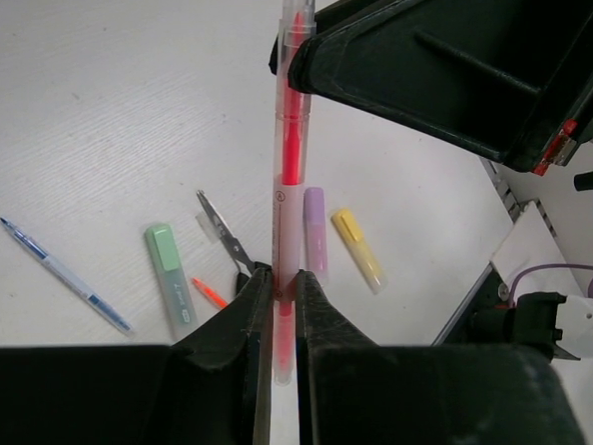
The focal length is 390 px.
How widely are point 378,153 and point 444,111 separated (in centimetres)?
43.5

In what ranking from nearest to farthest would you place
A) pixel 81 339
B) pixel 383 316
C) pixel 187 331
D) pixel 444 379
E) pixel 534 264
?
1. pixel 444 379
2. pixel 81 339
3. pixel 187 331
4. pixel 383 316
5. pixel 534 264

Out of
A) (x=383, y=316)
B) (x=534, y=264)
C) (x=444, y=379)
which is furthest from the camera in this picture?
(x=534, y=264)

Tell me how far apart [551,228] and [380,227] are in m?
0.440

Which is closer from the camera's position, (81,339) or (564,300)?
(81,339)

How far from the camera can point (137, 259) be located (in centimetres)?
36.8

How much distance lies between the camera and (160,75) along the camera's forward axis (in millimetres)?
408

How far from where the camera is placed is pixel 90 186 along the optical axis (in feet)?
1.177

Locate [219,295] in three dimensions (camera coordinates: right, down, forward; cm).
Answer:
(-8.0, 7.5, 40.2)

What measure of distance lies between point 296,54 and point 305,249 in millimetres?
369

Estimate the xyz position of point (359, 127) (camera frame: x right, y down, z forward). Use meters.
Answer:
(0.087, -0.130, 0.539)

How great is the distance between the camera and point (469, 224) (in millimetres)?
629

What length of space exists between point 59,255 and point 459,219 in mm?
544

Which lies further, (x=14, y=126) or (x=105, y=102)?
(x=105, y=102)

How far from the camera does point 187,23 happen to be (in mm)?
434

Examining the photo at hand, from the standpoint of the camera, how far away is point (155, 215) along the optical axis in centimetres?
38.4

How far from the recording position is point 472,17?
112mm

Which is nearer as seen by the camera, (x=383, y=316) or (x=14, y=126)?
(x=14, y=126)

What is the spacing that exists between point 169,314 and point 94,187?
0.447 ft

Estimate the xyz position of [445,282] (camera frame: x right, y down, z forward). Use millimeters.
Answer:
(224, 90, 578)

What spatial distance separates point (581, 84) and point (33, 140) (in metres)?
0.388

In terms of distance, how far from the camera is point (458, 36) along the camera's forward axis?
11.3cm

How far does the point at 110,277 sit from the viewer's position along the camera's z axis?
35.4 centimetres
